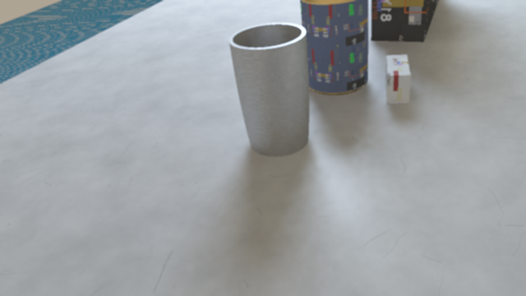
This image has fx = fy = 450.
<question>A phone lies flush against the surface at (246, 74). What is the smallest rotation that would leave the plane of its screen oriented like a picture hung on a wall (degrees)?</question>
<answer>1</answer>
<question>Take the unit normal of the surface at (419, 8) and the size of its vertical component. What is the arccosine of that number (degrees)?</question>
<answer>90</answer>
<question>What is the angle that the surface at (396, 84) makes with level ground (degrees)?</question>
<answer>90</answer>
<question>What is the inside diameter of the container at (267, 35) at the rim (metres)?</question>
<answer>0.061</answer>
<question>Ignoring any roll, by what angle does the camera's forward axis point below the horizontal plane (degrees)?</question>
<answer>32</answer>
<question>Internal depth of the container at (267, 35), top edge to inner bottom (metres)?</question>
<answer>0.101</answer>
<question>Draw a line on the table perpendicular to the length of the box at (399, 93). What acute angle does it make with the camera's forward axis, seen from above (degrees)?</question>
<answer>79</answer>
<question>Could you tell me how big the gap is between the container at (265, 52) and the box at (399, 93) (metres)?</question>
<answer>0.097</answer>
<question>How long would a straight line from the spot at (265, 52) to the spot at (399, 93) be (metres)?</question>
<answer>0.182</answer>
